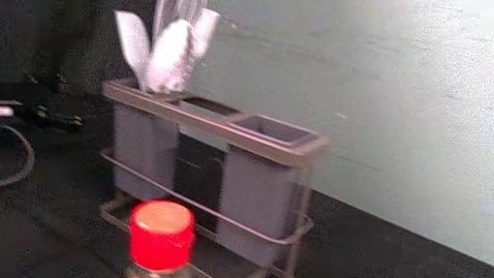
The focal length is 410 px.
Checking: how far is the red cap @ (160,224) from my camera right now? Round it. 20 cm
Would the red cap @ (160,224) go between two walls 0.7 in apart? no
